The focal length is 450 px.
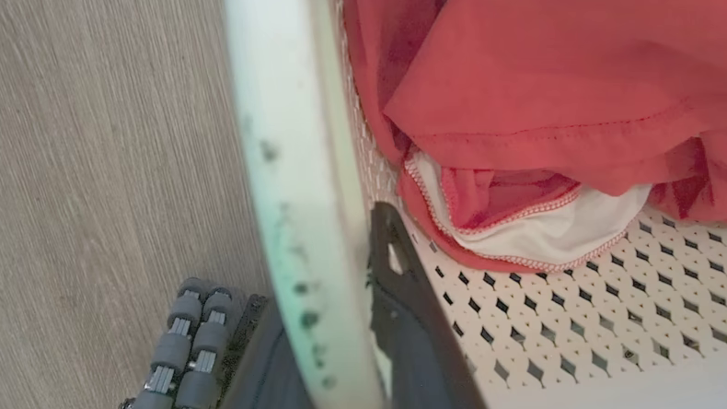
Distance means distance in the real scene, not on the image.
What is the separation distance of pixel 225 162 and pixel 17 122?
16.2cm

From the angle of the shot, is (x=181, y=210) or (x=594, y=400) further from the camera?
(x=181, y=210)

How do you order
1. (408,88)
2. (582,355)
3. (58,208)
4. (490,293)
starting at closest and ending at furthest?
(408,88) < (582,355) < (490,293) < (58,208)

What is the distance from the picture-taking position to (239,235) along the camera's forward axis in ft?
1.322

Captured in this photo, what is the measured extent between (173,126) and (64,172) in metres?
0.097

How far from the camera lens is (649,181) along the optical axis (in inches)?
7.38

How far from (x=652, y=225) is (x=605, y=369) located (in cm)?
8.8

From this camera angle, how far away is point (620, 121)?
6.35 inches

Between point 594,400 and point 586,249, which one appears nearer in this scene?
point 594,400

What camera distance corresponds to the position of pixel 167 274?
16.07 inches

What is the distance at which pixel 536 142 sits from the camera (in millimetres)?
168

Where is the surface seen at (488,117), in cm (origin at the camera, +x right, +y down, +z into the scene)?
(4.5, -3.2, 16.1)

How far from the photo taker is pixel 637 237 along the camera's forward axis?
218 millimetres

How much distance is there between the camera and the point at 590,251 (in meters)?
0.207

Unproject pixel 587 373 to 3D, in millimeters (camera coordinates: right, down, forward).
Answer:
(83, 62, 171)

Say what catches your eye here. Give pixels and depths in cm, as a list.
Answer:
- perforated basket wall (700, 302): 19.1 cm

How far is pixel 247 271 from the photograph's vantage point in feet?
1.367
